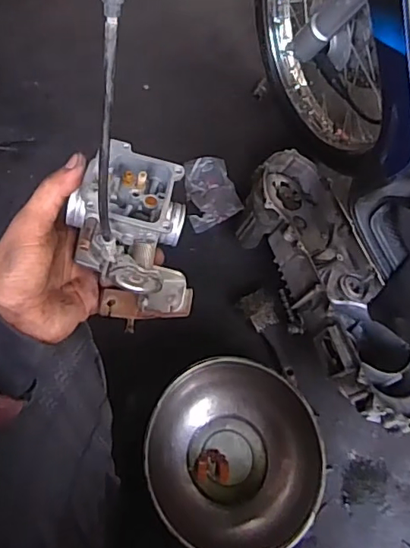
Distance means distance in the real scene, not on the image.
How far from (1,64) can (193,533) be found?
989mm

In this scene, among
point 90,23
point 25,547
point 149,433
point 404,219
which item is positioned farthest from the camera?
point 90,23

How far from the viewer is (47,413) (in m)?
0.404

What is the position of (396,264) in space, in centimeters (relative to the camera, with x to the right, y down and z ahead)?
(24.3, -1.6, 67.3)

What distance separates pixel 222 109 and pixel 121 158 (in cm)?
78.2

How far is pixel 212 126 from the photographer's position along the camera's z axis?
3.545 ft

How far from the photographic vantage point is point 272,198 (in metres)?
0.880

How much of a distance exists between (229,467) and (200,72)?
816 mm

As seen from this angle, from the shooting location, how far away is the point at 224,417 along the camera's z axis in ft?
2.858

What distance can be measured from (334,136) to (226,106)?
25.4 cm

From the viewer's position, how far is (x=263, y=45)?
1045 millimetres

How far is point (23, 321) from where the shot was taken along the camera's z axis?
0.368m

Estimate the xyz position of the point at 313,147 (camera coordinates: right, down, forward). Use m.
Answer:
(0.213, -0.253, 1.010)

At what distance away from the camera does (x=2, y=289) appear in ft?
1.179

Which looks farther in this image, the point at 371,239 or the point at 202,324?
the point at 202,324

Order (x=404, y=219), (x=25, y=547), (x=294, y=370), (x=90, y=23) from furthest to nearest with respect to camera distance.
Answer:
1. (x=90, y=23)
2. (x=294, y=370)
3. (x=404, y=219)
4. (x=25, y=547)

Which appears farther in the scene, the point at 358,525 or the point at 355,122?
the point at 355,122

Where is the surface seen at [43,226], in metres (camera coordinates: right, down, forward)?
(-0.114, -0.035, 0.362)

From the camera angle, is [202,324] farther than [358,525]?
Yes

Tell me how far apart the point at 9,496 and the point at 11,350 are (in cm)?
12.5

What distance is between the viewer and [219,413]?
0.867 metres

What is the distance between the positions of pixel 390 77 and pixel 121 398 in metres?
0.627

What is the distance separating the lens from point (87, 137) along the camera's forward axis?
1022 mm
